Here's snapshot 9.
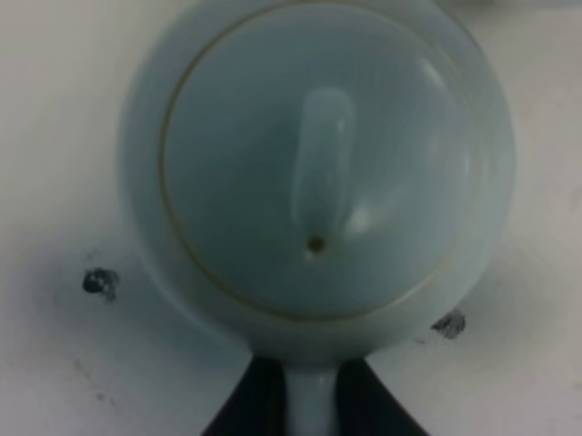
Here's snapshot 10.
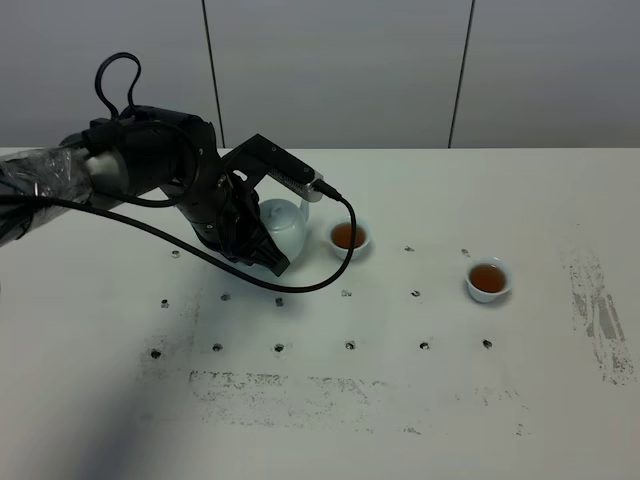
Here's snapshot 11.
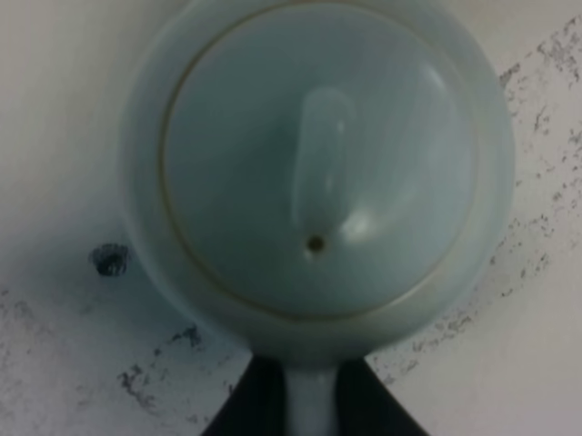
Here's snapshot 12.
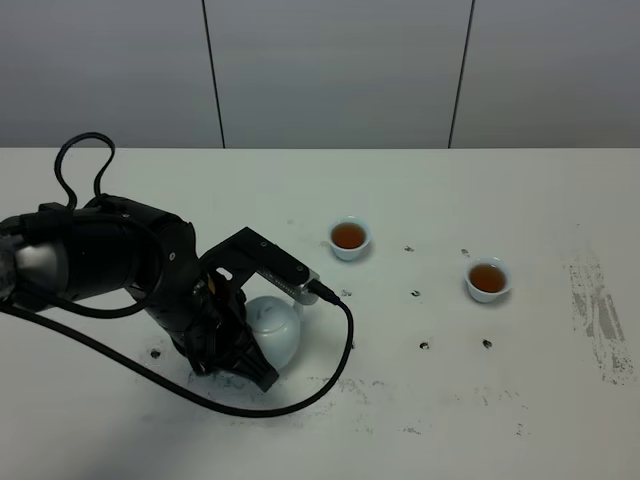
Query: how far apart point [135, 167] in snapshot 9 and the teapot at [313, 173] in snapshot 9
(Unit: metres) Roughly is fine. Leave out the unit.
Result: 0.06
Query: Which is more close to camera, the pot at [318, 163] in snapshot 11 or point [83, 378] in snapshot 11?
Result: pot at [318, 163] in snapshot 11
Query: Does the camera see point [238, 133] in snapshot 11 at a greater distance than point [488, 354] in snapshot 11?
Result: No.
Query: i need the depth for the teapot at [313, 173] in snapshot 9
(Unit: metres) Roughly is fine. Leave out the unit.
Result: 0.15
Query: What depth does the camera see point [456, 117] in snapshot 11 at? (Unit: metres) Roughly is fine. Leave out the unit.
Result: 0.16
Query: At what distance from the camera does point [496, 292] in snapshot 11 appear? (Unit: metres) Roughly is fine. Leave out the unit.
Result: 0.18
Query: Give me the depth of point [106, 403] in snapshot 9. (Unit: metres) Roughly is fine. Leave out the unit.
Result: 0.18
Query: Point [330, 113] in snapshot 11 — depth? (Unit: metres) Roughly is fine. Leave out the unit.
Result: 0.15
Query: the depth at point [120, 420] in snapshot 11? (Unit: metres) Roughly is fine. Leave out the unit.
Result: 0.18
